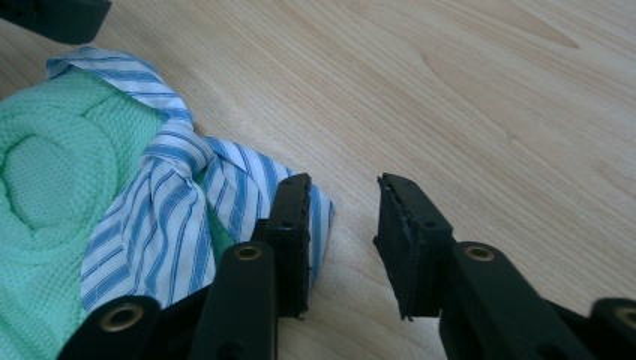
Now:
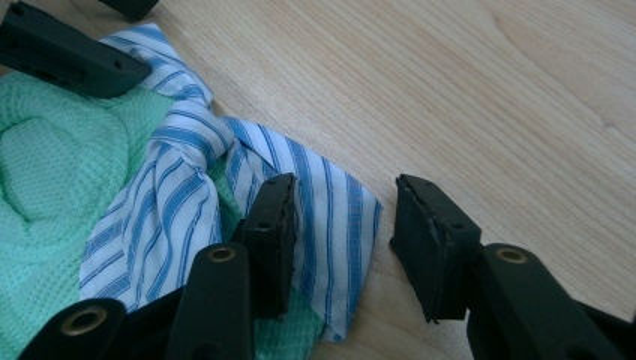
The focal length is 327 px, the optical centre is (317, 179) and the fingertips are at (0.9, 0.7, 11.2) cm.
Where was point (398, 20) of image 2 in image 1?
[345, 58]
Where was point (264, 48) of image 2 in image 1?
[237, 83]
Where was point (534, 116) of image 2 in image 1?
[455, 132]
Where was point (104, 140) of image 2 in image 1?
[95, 154]
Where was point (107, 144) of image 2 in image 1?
[98, 158]
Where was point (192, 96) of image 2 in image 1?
[180, 119]
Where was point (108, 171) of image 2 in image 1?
[101, 182]
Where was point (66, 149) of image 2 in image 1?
[64, 165]
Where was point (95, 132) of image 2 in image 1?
[87, 148]
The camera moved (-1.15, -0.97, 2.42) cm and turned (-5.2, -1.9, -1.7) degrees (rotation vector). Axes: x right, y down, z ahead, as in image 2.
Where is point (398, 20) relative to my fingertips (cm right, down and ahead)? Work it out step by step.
Match in image 1: (345, 58)
Lens distortion: small
Without the rotation = (345, 58) rotated by (5.2, 1.9, 1.7) degrees = (361, 24)
Parallax in x = 361 - 398 = -37 px
Pixels from centre = 361 - 317 = 44 px
Depth = (focal length × move right - pixels from centre × move ahead) / parallax = (327 × (-1.15) - 44 × 2.42) / (-37) = (-376.05 - 106.48) / (-37) = -482.53 / (-37) = 13.0 cm
Right of the camera = (x - centre x) × depth / focal length = (398 - 317) × 13.0 / 327 = 3.2 cm
Down from the camera = (y - centre y) × depth / focal length = (20 - 179) × 13.0 / 327 = -6.3 cm
Offset = (right, down, depth) - fingertips = (3.2, -6.3, 13.0) - (0.9, 0.7, 11.2) = (2.3, -7.0, 1.8) cm
If I closed now, would that point be between the fingertips? no
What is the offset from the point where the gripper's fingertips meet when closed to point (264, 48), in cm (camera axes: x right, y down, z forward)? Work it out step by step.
Match in image 1: (237, 83)
Lens distortion: small
Without the rotation = (237, 83) rotated by (5.2, 1.9, 1.7) degrees = (249, 48)
Parallax in x = 249 - 264 = -15 px
Pixels from centre = 249 - 317 = -68 px
Depth = (focal length × move right - pixels from centre × move ahead) / parallax = (327 × (-1.15) - (-68) × 2.42) / (-15) = (-376.05 - (-164.56)) / (-15) = -211.49 / (-15) = 14.1 cm
Right of the camera = (x - centre x) × depth / focal length = (264 - 317) × 14.1 / 327 = -2.3 cm
Down from the camera = (y - centre y) × depth / focal length = (48 - 179) × 14.1 / 327 = -5.6 cm
Offset = (right, down, depth) - fingertips = (-2.3, -5.6, 14.1) - (0.9, 0.7, 11.2) = (-3.2, -6.3, 2.9) cm
If I closed now, would that point be between the fingertips? no
